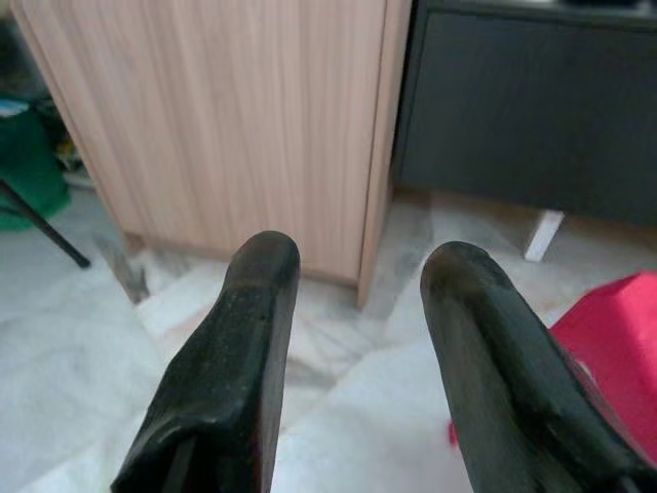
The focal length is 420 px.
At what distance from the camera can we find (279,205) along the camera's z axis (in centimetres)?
74.5

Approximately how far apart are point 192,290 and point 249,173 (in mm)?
335

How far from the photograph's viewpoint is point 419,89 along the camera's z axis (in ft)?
2.304

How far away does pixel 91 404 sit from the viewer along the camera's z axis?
72.8cm

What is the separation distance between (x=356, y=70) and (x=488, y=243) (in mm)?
652

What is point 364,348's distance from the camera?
81.8cm

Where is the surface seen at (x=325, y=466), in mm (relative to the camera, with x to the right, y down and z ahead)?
(-6, 351, 660)

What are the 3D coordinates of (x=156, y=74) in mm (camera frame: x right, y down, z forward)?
(-260, -256, 625)

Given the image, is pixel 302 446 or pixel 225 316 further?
pixel 302 446

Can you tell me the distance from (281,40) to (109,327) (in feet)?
2.116

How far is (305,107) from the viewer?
601 mm

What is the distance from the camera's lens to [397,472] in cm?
65.6

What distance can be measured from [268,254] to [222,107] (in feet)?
1.971

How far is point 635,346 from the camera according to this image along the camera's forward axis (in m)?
0.330

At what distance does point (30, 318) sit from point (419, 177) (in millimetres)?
836

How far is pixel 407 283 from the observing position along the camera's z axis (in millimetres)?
936

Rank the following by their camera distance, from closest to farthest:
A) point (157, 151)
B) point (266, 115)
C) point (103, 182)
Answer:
point (266, 115)
point (157, 151)
point (103, 182)

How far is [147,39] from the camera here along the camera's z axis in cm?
59.1

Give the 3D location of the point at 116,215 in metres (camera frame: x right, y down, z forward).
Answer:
(-0.448, -0.063, 0.875)

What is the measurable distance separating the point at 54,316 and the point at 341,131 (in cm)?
70.1

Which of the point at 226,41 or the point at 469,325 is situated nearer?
the point at 469,325

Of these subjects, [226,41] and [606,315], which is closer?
[606,315]

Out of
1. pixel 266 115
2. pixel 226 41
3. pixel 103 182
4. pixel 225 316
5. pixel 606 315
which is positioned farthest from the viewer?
pixel 103 182
